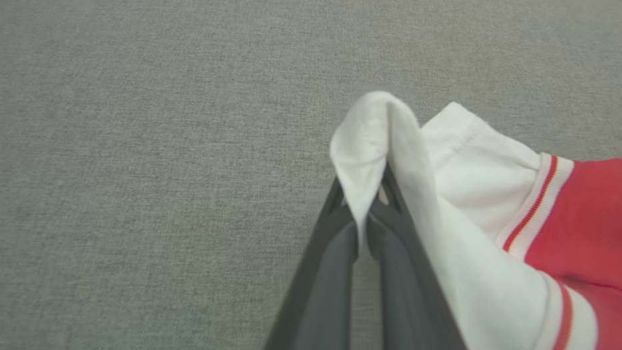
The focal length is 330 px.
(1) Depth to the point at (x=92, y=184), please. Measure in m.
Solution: It's roughly 0.17 metres from the lens.
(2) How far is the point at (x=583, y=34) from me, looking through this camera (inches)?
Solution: Its depth is about 9 inches.
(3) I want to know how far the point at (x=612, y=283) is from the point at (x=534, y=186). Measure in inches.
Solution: Just about 2 inches.
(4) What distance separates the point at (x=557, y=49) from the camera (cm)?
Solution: About 23 centimetres.
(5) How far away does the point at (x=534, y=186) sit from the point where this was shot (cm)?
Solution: The camera is 15 centimetres from the point at (x=534, y=186).
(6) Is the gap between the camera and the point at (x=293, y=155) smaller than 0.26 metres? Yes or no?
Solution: Yes.
